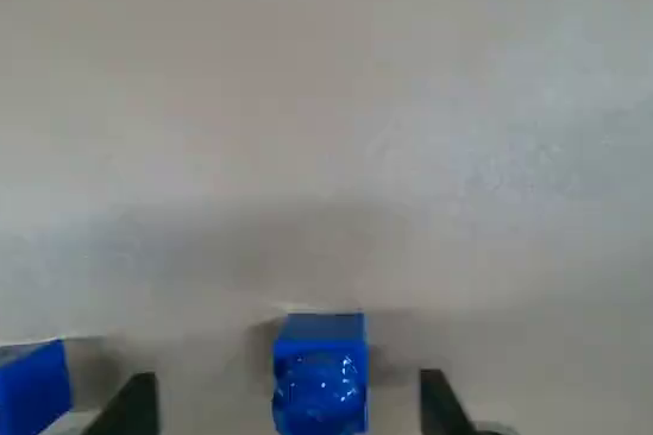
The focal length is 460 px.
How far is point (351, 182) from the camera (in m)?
0.184
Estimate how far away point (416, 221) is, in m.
0.183
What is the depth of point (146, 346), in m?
0.192
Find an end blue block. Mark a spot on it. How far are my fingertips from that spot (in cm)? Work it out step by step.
Where the fingertips would meet: at (292, 374), depth ~ 15.6 cm
End blue block: at (319, 391), depth ~ 14.1 cm
Forward = object depth - fingertip depth = 14.1 - 15.6 = -1.5 cm
Right of the fingertips ~ 0.9 cm
Down from the fingertips ~ 0.0 cm
Distance = sqrt(forward**2 + right**2 + down**2) = sqrt((-1.5)**2 + 0.9**2 + 0.0**2) = 1.7 cm
